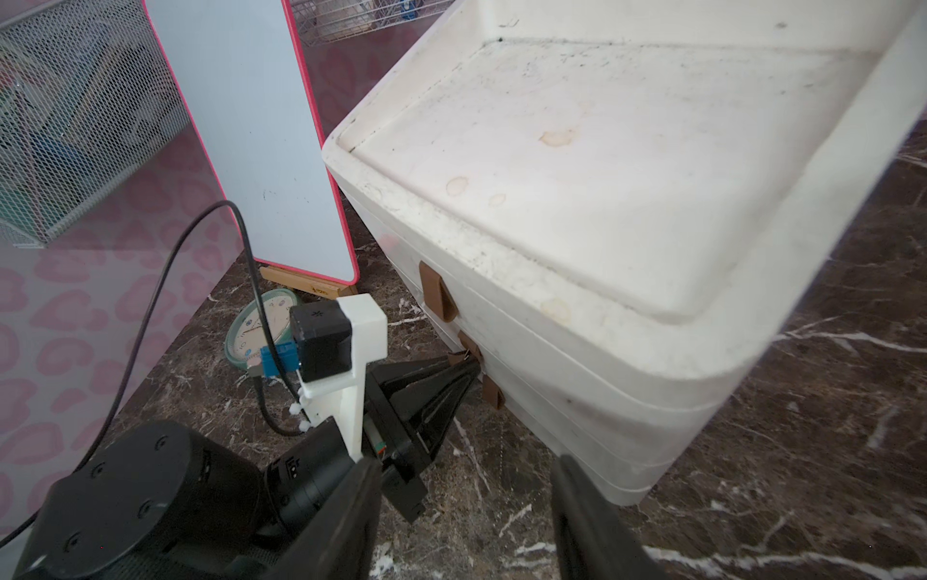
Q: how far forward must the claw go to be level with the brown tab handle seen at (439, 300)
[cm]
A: 10.6 cm
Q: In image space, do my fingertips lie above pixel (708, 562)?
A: yes
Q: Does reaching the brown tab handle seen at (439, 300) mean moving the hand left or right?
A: left
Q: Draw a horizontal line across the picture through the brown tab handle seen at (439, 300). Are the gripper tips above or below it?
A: below
